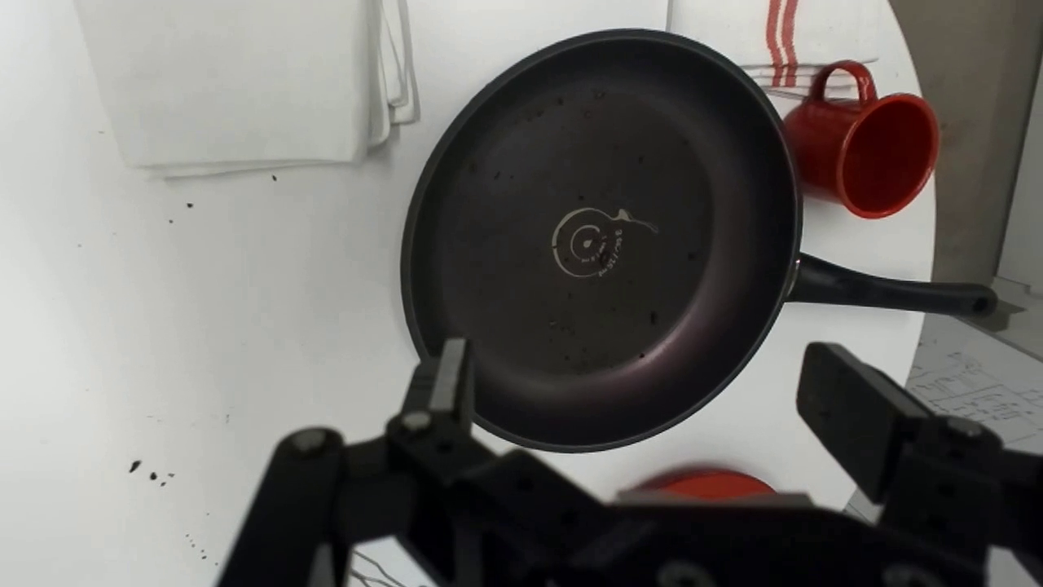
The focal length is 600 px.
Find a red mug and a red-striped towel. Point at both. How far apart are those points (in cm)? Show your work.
Red mug: at (864, 155), depth ≈ 48.0 cm
Red-striped towel: at (782, 41), depth ≈ 46.6 cm
Gap across the image ≈ 11.2 cm
Depth gap = 48.0 - 46.6 = 1.4 cm
Total distance = √(gap across the image² + depth gap²) = √(11.2² + 1.4²) = 11.3 cm
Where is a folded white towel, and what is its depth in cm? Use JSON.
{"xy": [237, 81], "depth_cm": 36.2}
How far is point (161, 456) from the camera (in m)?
0.436
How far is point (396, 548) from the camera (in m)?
0.521
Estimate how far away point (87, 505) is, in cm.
43.2
